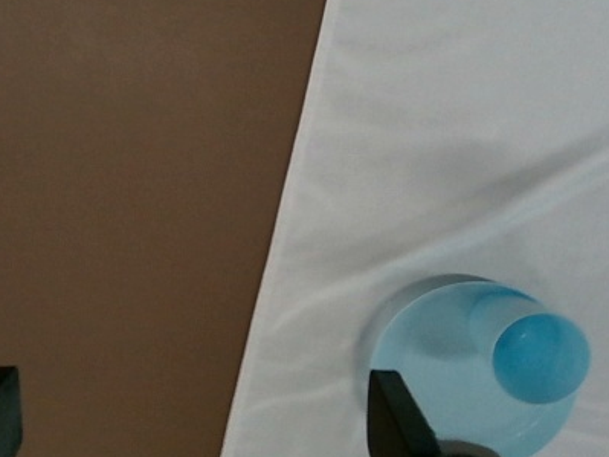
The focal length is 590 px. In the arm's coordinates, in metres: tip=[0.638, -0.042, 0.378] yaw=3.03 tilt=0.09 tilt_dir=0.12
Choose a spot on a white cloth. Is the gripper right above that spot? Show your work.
White cloth: pixel (509, 118)
Where the gripper would land: (255, 203)
Error right in the picture ≈ 0.219 m
Error up in the picture ≈ 0.072 m
Picture right, in the arm's axes = (cos(yaw), sin(yaw)) = (cos(3.03), sin(3.03)) = (-0.994, 0.111)
Picture up, in the arm's axes = (-sin(yaw), cos(yaw)) = (-0.111, -0.994)
Move = error right * picture right + error up * picture up = 0.219 * (-0.994, 0.111) + 0.072 * (-0.111, -0.994) = (-0.226, -0.047) m
Target = tip + move = (0.638, -0.042) + (-0.226, -0.047) = (0.412, -0.089) m
Distance to move = sqrt((-0.226)^2 + (-0.047)^2) = 0.231 m
Lined up (within 0.02 m)? 0.231 >= 0.02, so no
